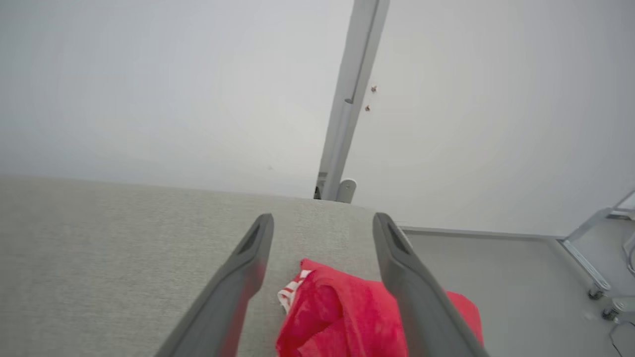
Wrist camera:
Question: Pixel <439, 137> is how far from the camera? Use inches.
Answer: 24 inches.

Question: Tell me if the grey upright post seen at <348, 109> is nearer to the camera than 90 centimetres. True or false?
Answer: True.

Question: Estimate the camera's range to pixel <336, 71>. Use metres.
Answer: 0.42 metres.

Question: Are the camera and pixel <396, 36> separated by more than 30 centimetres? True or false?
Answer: True.

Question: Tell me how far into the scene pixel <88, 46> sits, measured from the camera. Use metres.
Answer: 0.33 metres.

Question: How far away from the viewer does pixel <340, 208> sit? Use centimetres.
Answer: 41 centimetres.

